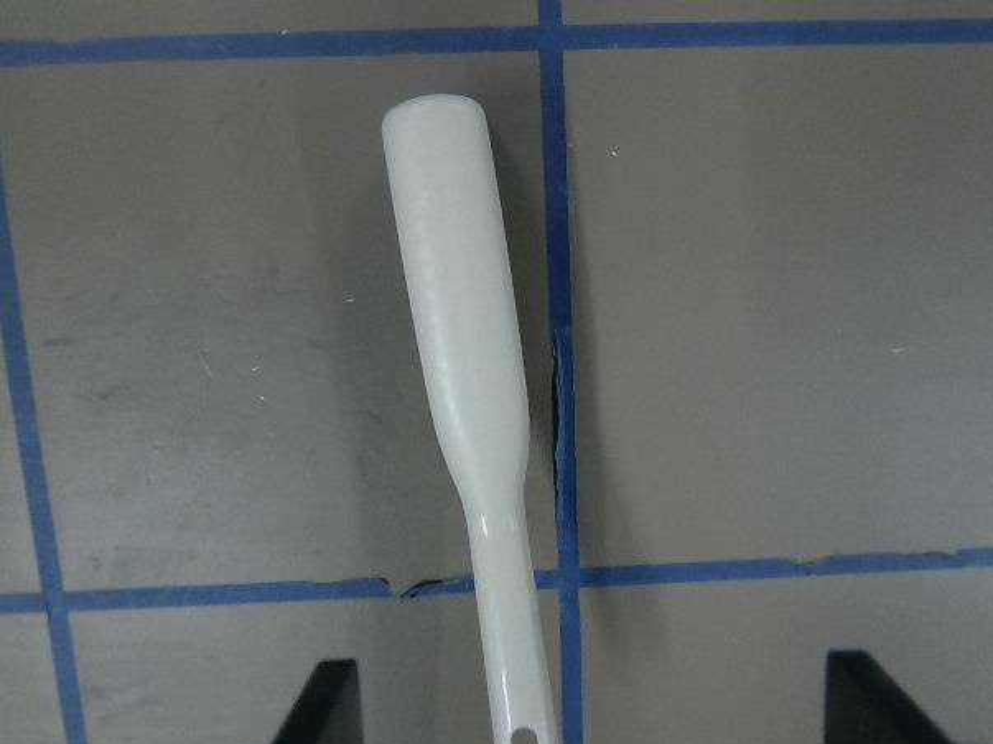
Would a 7 cm advance of the TCP along its approach vector fall short of the brush handle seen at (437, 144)?
Answer: Yes.
What up/down adjustment of the end effector, in its own frame, centers it on the brush handle? Give it in centimetres.
Answer: 13.6 cm up.
Is the brush handle located at the right of the gripper, in this picture?
Answer: No.
